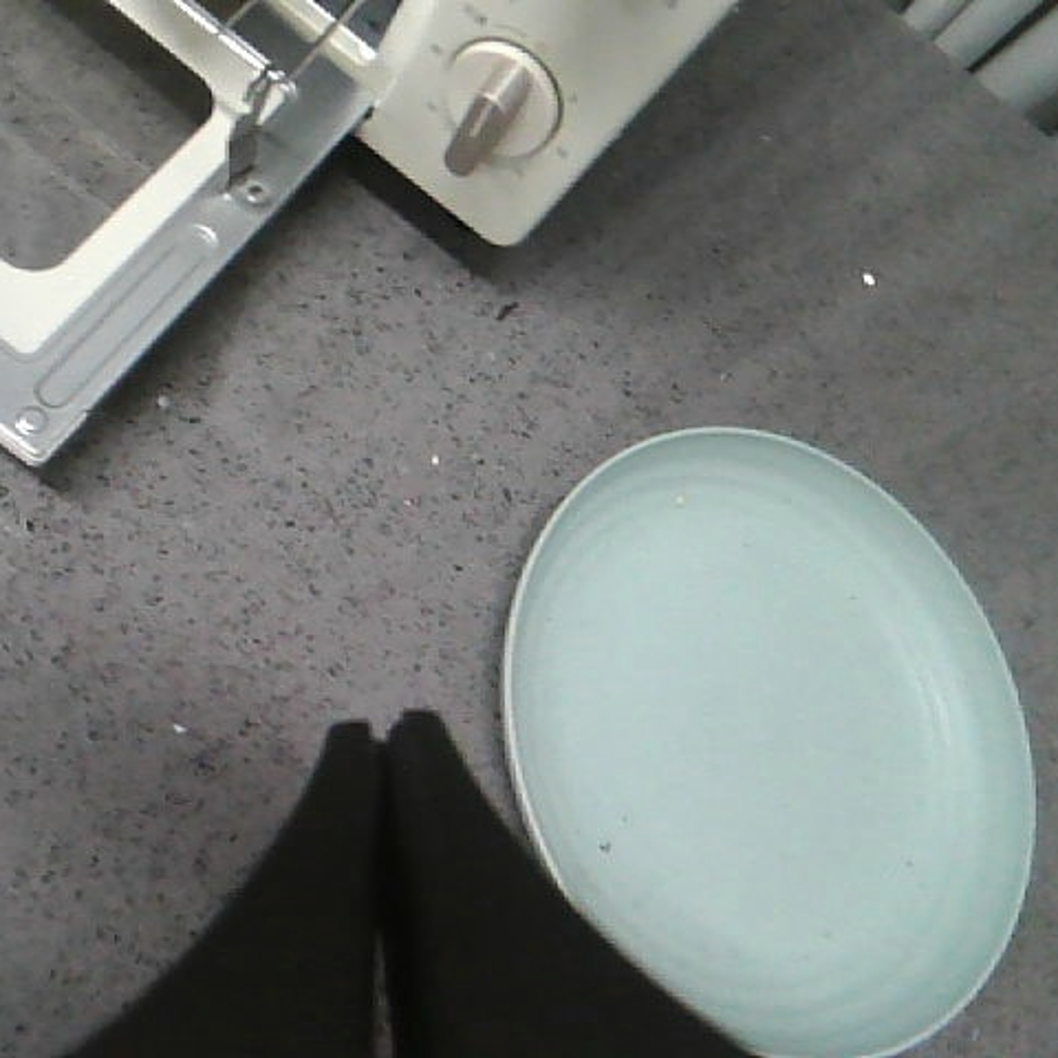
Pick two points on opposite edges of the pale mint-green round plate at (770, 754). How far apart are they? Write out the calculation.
Physical span ≈ 19.8 cm
Opposite edges: (552, 520), (995, 963)
Span in the image = √((995 - 552)² + (963 - 520)²) = 626 px
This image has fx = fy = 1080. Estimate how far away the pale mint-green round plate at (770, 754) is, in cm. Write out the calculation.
Depth = focal length × physical span / span in the image = 1080 × 19.8 / 626 = 34.2 cm
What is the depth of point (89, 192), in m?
0.350
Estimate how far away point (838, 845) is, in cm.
36.5
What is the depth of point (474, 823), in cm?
9.0
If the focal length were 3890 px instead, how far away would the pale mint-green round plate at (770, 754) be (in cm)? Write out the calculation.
Depth = focal length × physical span / span in the image = 3890 × 19.8 / 626 = 123.0 cm
